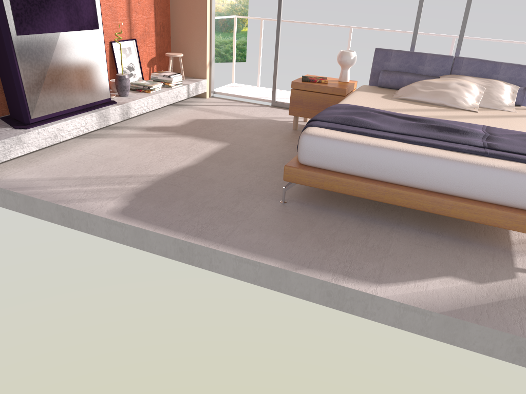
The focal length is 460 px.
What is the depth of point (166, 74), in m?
5.856
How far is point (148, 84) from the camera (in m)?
5.556
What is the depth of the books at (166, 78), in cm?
587.9
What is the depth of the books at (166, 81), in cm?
589.3
